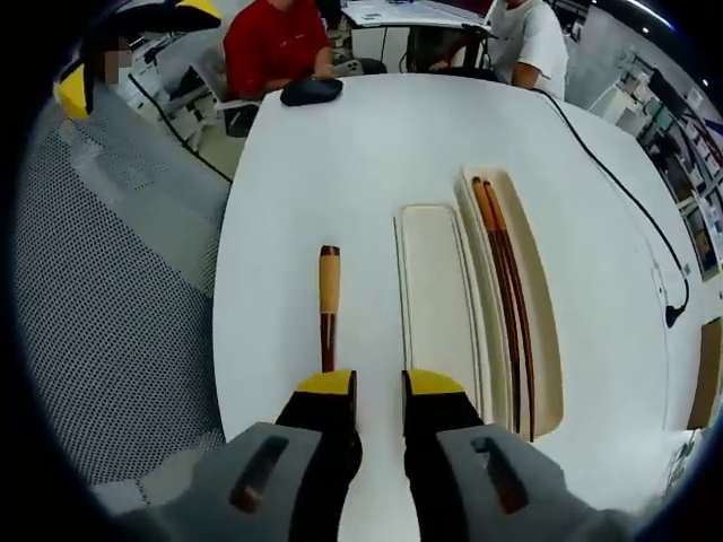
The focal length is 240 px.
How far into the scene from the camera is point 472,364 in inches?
6.15

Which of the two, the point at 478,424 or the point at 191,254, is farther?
the point at 191,254

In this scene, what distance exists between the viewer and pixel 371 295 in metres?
0.180

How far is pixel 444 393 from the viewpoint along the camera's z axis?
86 mm

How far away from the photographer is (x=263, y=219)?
0.210 m

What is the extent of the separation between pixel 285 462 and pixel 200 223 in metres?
0.240

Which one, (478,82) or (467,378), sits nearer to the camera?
(467,378)

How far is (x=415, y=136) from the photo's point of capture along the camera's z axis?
9.91 inches

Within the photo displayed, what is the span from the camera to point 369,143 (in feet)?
0.808

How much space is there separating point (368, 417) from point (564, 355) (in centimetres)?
17.8

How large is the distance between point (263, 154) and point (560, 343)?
378 millimetres

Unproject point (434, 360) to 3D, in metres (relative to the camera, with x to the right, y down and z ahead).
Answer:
(0.045, 0.069, 0.159)

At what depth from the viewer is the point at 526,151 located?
24.7cm

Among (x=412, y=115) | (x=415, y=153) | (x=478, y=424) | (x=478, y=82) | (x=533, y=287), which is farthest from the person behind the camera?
(x=478, y=82)

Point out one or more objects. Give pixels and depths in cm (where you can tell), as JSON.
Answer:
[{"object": "cable", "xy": [604, 167]}, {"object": "white table", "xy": [339, 169], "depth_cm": 23.1}]

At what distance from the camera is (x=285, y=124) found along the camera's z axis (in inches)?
10.71

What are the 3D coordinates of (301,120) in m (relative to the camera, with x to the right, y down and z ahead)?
(-0.098, -0.200, 0.274)

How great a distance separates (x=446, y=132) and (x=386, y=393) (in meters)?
0.289
